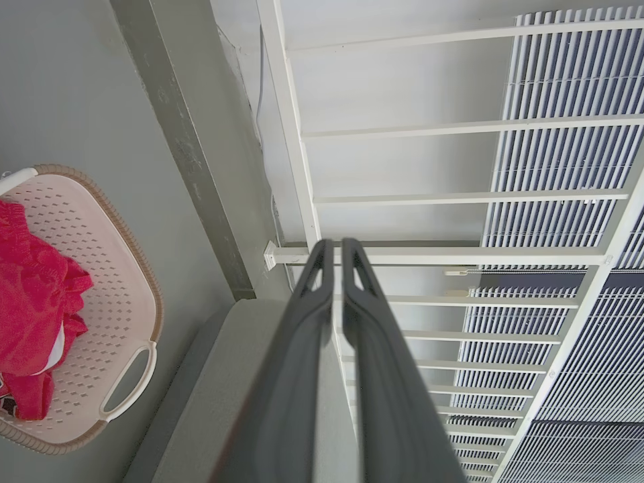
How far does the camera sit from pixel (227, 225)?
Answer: The distance between the camera and pixel (227, 225) comes out to 82.1 cm.
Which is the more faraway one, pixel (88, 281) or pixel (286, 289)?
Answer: Between pixel (286, 289) and pixel (88, 281), the one that lies farther from the camera is pixel (286, 289).
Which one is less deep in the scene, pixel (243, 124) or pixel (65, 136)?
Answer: Between pixel (243, 124) and pixel (65, 136), the lens is nearest to pixel (65, 136).
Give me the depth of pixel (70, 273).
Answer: From the viewpoint of this photo, pixel (70, 273) is 44.8 cm away.
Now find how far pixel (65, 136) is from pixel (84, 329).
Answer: The real-world distance between pixel (84, 329) and pixel (65, 136) is approximately 28.5 cm.
